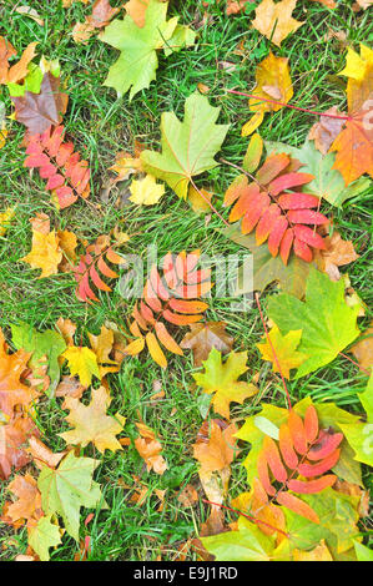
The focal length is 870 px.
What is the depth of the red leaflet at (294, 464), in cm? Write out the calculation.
Edge pixels: (311, 405), (311, 520)
True size ≈ 12.4 cm
Size in the image = 520 - 405 = 115 px
Distance from the camera = focal length · true size / size in the image = 870 · 12.4 / 115 = 93.8 cm
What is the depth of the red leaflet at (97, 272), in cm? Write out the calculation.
Edge pixels: (113, 244), (78, 299)
True size ≈ 7.7 cm
Size in the image = √((113 - 78)² + (299 - 244)²) = 65 px
Distance from the camera = focal length · true size / size in the image = 870 · 7.7 / 65 = 103.1 cm
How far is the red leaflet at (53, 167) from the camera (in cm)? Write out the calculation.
Edge pixels: (27, 135), (74, 203)
True size ≈ 9.9 cm
Size in the image = √((74 - 27)² + (203 - 135)²) = 83 px
Distance from the camera = focal length · true size / size in the image = 870 · 9.9 / 83 = 103.8 cm
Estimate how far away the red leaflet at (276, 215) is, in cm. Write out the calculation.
Edge pixels: (239, 179), (322, 249)
True size ≈ 12.1 cm
Size in the image = √((322 - 239)² + (249 - 179)²) = 109 px
Distance from the camera = focal length · true size / size in the image = 870 · 12.1 / 109 = 96.6 cm
